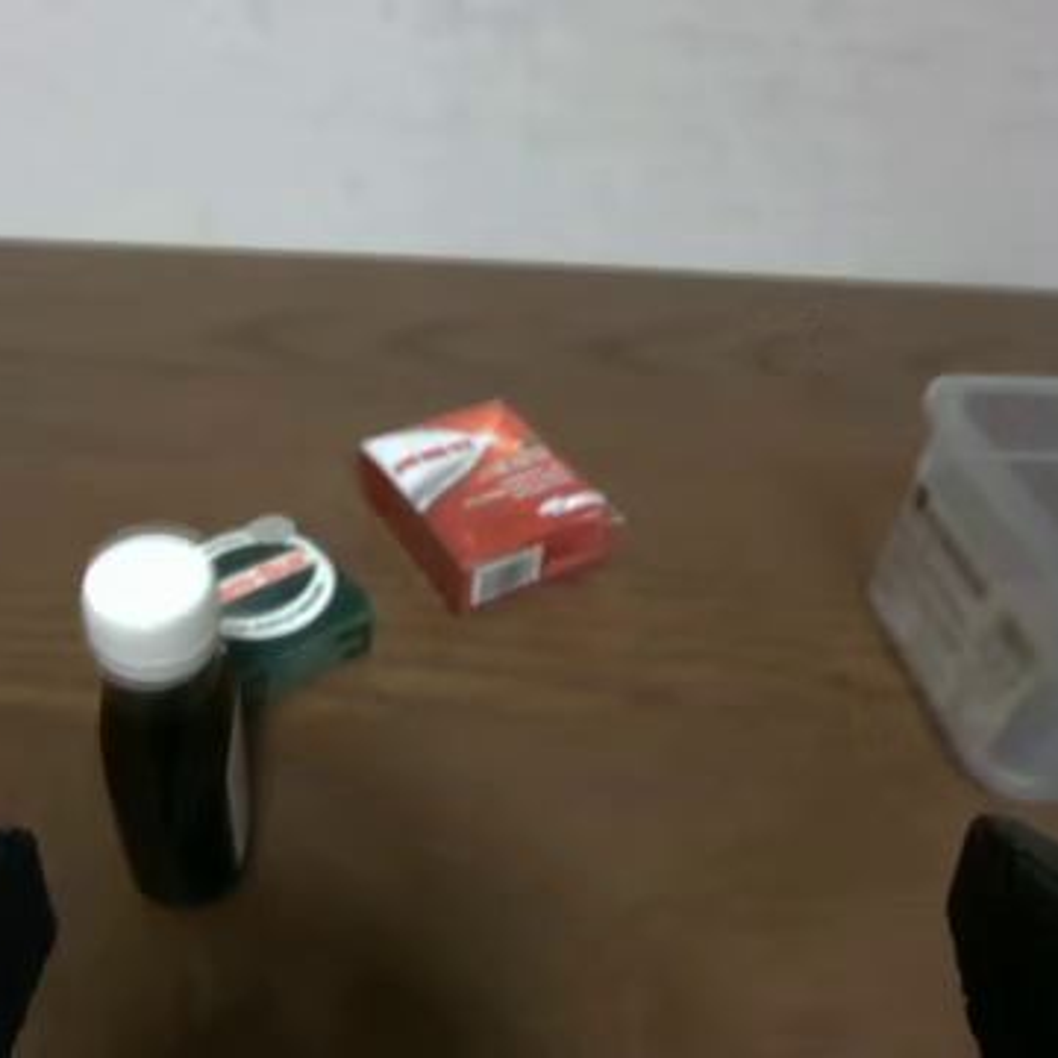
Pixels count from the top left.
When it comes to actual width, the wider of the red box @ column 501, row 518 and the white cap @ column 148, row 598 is the red box.
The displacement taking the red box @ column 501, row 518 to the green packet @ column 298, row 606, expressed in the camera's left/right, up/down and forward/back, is 7 cm to the left, 3 cm down and 4 cm back.
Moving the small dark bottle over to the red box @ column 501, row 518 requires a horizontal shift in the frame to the right.
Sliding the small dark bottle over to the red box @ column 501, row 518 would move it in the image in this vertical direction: up.
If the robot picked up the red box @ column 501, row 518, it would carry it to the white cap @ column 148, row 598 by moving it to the left in the frame.
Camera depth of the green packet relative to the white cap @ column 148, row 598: farther.
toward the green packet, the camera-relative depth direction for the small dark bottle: farther
